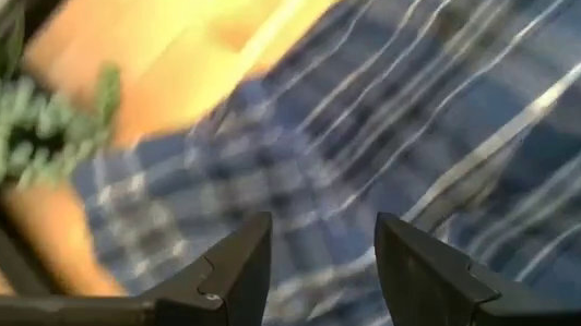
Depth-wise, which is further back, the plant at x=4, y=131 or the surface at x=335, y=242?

plant at x=4, y=131

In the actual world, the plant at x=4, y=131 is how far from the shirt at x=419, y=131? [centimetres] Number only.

21.2

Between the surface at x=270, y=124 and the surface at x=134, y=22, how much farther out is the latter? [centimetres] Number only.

10.3

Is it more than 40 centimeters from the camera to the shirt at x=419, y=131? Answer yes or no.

No.

